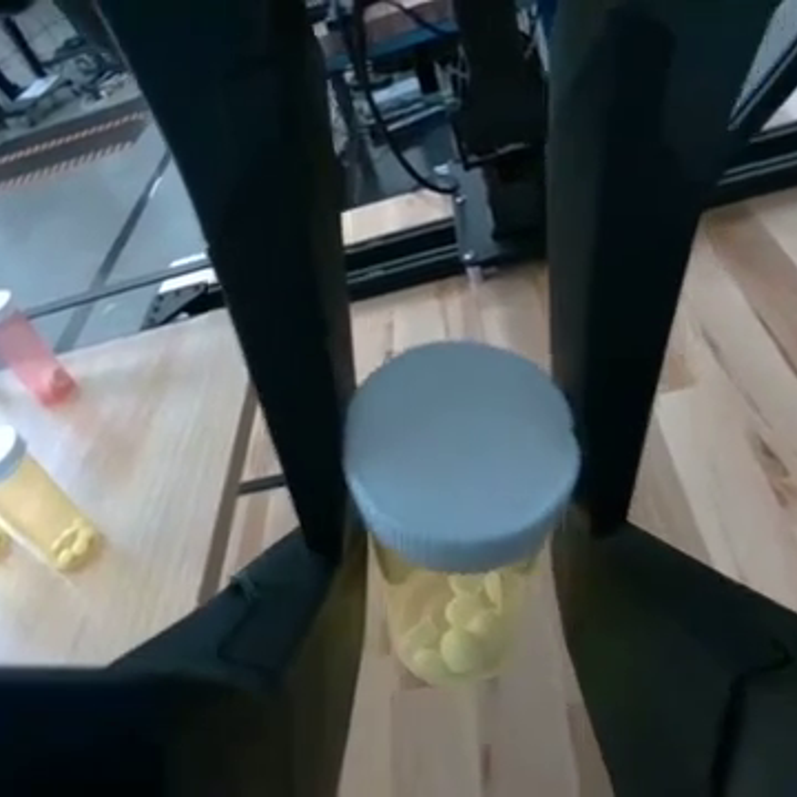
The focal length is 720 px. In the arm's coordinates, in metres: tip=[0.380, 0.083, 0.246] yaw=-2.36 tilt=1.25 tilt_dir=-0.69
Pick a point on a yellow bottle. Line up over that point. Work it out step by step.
Yellow bottle: pixel (457, 521)
Where the gripper would land: (473, 529)
Gap right in the image: about 0.004 m
Gap up in the image: about -0.020 m
Image right, in the arm's axes = (cos(yaw), sin(yaw)) = (cos(-2.36), sin(-2.36)) = (-0.710, -0.704)
Image up, in the arm's axes = (-sin(yaw), cos(yaw)) = (0.704, -0.710)
Move = gap right * image right + gap up * image up = 0.004 * (-0.710, -0.704) + (-0.020) * (0.704, -0.710) = (-0.017, 0.011) m
New position = tip + move = (0.380, 0.083) + (-0.017, 0.011) = (0.363, 0.094) m
Length of the move = sqrt((-0.017)^2 + 0.011^2) = 0.02025 m
Lined up before moving (within 0.02 m)? 0.02025 >= 0.02, so no
